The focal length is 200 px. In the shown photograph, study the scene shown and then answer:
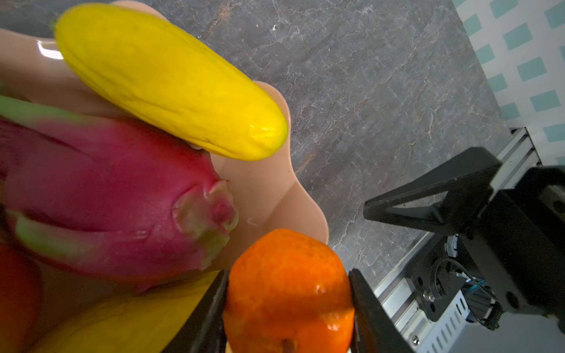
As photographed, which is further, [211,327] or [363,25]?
[363,25]

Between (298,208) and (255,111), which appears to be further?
(298,208)

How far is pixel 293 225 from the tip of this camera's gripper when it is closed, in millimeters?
65

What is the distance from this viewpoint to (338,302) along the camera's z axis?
82mm

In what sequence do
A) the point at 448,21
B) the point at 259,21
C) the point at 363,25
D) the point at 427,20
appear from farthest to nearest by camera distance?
the point at 448,21 → the point at 427,20 → the point at 363,25 → the point at 259,21

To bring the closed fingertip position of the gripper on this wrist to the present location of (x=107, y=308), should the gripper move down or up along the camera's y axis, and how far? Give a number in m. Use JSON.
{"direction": "down", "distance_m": 0.023}

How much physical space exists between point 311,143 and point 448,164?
0.413 feet

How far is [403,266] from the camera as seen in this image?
0.818 ft

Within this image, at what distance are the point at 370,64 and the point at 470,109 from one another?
0.723 ft

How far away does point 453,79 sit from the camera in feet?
1.112

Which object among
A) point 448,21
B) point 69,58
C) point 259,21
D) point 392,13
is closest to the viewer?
point 69,58

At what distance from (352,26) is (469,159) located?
0.232 m

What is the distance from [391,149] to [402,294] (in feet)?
0.562

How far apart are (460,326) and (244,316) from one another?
1.143ft

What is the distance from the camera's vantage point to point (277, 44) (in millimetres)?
229

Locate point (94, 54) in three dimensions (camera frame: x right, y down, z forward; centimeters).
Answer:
(-8.8, -5.0, 9.1)

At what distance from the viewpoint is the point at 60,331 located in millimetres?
109

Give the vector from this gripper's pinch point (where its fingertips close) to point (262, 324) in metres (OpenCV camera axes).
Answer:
(-0.009, 0.007, -0.015)

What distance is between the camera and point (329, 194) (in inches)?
8.93

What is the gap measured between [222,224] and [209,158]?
0.040m

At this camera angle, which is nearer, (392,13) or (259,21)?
(259,21)

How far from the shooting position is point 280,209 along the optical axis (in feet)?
0.543

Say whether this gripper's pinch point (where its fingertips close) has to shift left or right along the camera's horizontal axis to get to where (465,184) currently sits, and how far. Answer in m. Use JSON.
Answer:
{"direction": "right", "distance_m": 0.116}

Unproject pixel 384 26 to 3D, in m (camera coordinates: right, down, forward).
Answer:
(0.149, -0.203, 0.296)

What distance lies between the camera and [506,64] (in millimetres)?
378

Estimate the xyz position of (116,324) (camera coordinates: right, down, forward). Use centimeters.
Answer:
(-8.8, 7.5, 10.3)

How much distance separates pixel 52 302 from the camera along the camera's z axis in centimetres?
12.8
